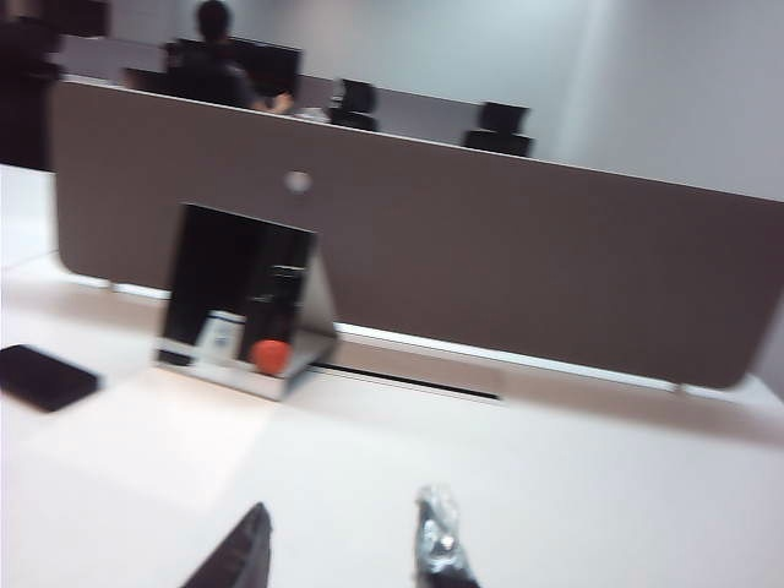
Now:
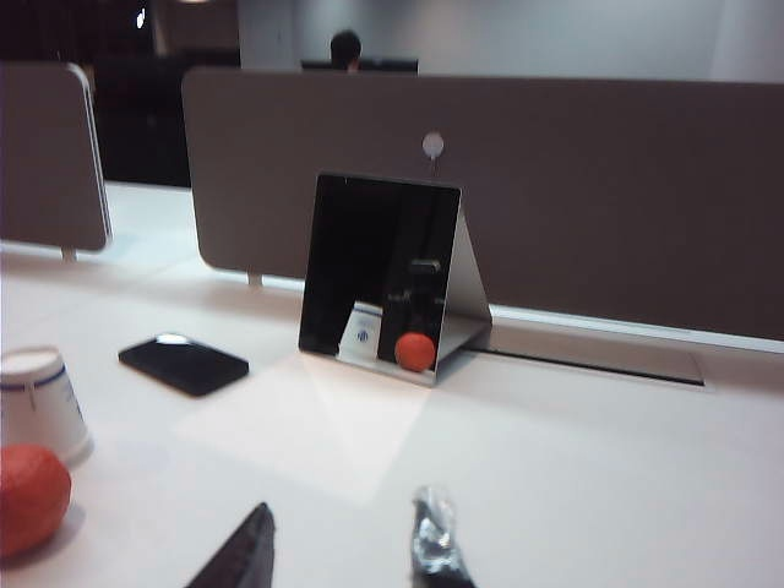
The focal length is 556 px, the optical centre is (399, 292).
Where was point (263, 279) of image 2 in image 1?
[122, 286]
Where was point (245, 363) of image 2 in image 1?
[98, 377]
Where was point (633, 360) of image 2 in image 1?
[451, 377]
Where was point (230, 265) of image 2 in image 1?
[91, 273]
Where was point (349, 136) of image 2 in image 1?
[216, 162]
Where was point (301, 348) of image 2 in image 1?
[156, 361]
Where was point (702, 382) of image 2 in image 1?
[501, 397]
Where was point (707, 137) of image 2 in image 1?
[516, 201]
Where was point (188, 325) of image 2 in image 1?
[40, 334]
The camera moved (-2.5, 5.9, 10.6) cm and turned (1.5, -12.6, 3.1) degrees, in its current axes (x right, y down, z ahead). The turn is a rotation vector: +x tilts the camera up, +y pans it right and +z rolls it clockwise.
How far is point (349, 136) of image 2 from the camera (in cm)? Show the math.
Same point in image 1: (216, 162)
Lens distortion: small
Corrected for the turn = (216, 162) rotated by (-1.5, 12.6, -3.1) degrees = (339, 189)
Shift in y = 189 - 136 = 53 px
Pixels from centre = 189 - 292 = -103 px
Depth = (focal length * move down - pixels from centre * move ahead) / shift = (556 * 5.9 - (-103) * 10.6) / 53 = (3280.4 - (-1091.8)) / 53 = 4372.2 / 53 = 82.5 cm
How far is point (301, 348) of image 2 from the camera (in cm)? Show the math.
Same point in image 1: (156, 361)
Lens distortion: small
Corrected for the turn = (156, 361) rotated by (-1.5, 12.6, -3.1) degrees = (294, 380)
Shift in y = 380 - 348 = 32 px
Pixels from centre = 380 - 292 = 88 px
Depth = (focal length * move down - pixels from centre * move ahead) / shift = (556 * 5.9 - 88 * 10.6) / 32 = (3280.4 - 932.8) / 32 = 2347.6 / 32 = 73.4 cm
